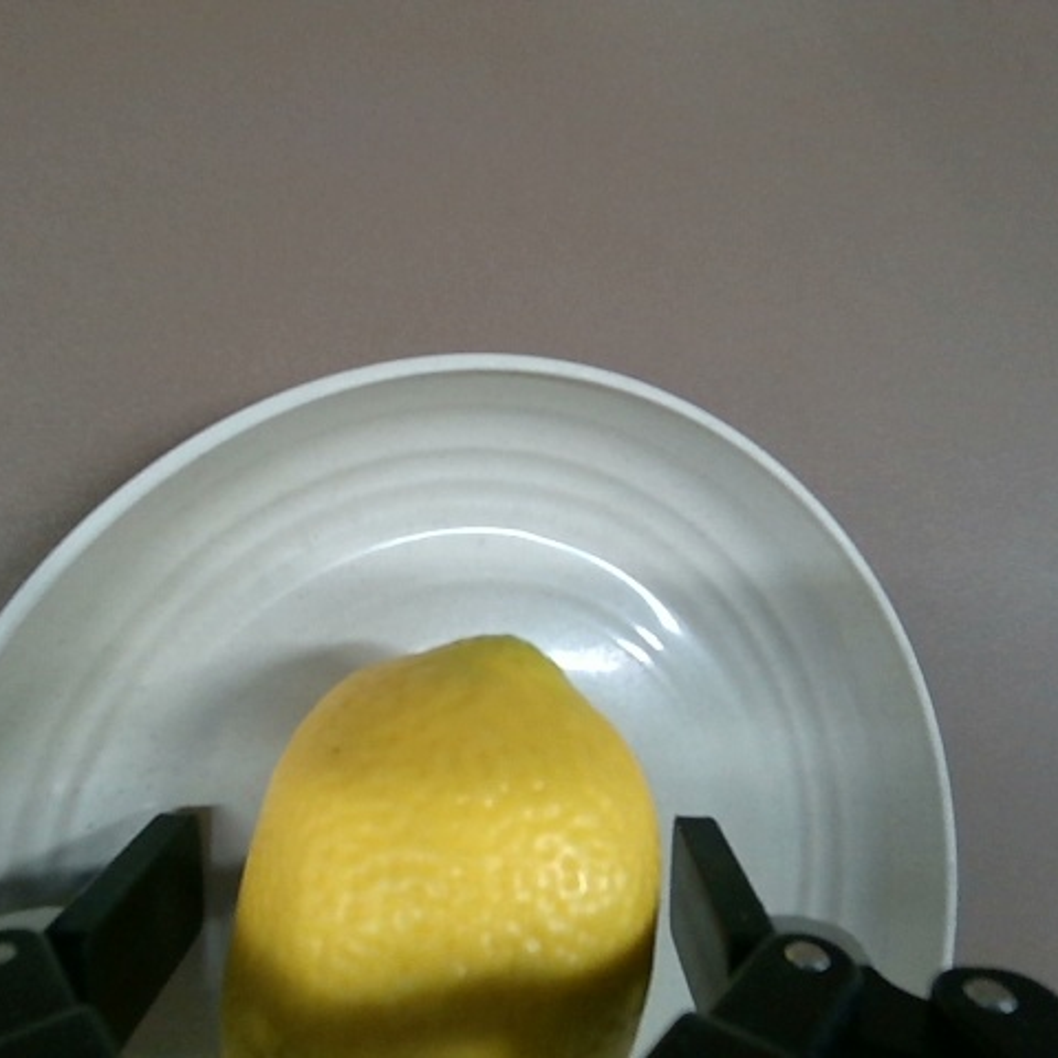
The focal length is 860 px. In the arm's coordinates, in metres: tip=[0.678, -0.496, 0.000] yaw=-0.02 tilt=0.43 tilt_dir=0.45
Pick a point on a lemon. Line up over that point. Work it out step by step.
Lemon: pixel (439, 862)
Spot straight below the gripper: (438, 861)
Gap right in the image ≈ -0.019 m
Gap up in the image ≈ 0.017 m
Image right, in the arm's axes = (cos(yaw), sin(yaw)) = (cos(-0.02), sin(-0.02)) = (1.000, -0.020)
Image up, in the arm's axes = (-sin(yaw), cos(yaw)) = (0.020, 1.000)
Move = gap right × image right + gap up × image up = -0.019 × (1.000, -0.020) + 0.017 × (0.020, 1.000) = (-0.019, 0.017) m
Goal = tip + move = (0.678, -0.496) + (-0.019, 0.017) = (0.659, -0.479) m
Length of the move = √((-0.019)² + 0.017²) = 0.025 m
Lined up before moving (within 0.02 m)? 0.025 ≥ 0.02, so no
